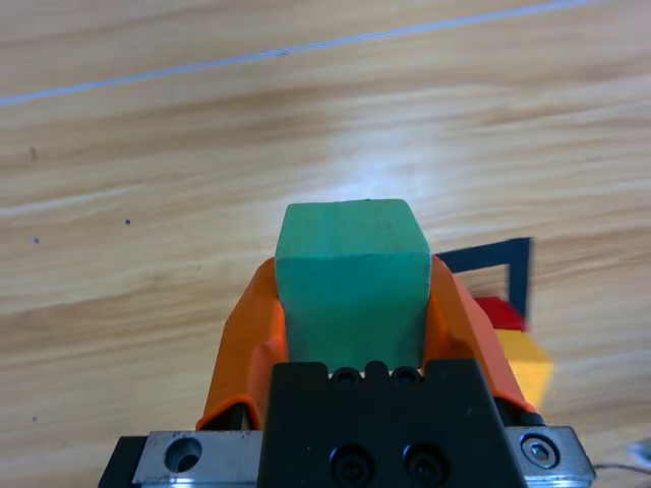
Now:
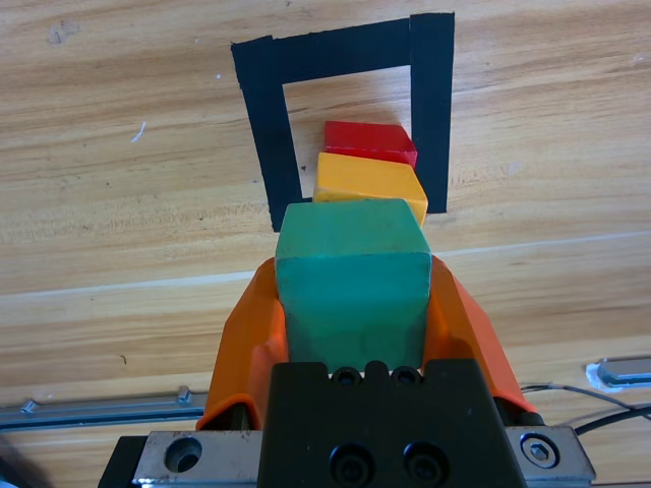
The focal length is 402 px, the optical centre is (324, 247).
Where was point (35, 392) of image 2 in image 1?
out of view
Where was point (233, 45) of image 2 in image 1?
hidden
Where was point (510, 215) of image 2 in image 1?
[568, 344]
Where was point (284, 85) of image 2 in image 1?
hidden
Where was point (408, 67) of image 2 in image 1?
[506, 265]
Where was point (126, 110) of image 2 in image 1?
hidden
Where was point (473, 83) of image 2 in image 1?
[544, 271]
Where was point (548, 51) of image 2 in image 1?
[587, 252]
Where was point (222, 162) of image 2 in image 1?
hidden
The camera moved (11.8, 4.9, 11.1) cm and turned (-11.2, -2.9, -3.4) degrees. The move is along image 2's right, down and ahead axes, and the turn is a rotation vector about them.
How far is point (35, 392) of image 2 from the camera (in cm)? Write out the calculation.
Same point in image 1: out of view, so can't triangulate
Depth ≈ 32.8 cm
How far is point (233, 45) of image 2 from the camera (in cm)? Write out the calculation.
Same point in image 1: hidden, so can't triangulate
Depth ≈ 18.5 cm
